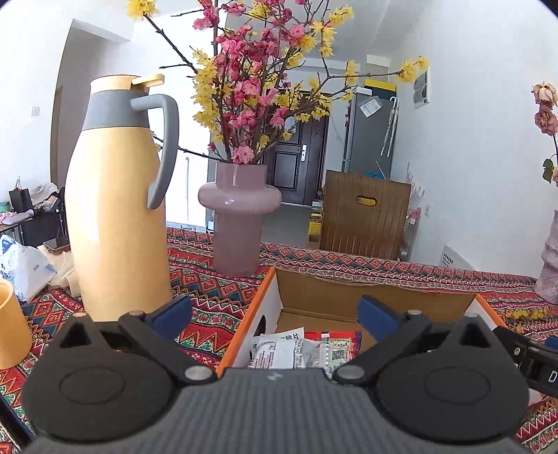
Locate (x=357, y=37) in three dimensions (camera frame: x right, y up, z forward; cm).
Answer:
(104.2, 249.3, 251.9)

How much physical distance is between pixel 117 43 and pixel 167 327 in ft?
12.41

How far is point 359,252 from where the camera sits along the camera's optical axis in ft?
3.75

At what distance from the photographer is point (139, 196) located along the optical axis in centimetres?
25.1

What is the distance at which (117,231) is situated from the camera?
24.3 centimetres

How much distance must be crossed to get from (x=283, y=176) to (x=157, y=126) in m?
2.73

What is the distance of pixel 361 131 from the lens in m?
2.71

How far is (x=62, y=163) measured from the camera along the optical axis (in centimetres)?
277.3

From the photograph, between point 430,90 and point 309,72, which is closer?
point 430,90

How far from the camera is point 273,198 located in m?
0.45

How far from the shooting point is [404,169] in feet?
7.53

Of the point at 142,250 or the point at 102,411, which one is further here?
the point at 142,250

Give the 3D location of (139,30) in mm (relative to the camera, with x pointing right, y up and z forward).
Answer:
(-1661, 2472, 2121)

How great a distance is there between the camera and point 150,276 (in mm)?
287

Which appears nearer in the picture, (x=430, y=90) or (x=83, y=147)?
(x=83, y=147)

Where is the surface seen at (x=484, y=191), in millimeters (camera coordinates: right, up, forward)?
(1039, 207, 976)

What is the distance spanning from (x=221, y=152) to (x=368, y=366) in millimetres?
398

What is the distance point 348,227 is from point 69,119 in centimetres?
388.5

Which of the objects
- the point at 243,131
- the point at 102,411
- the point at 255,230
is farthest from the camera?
the point at 255,230

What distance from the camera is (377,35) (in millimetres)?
2264

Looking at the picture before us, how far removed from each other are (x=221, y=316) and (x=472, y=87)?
1.66m

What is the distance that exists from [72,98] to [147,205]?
398.9 centimetres

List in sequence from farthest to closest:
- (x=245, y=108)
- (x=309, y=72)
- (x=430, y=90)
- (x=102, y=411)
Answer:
(x=309, y=72), (x=430, y=90), (x=245, y=108), (x=102, y=411)
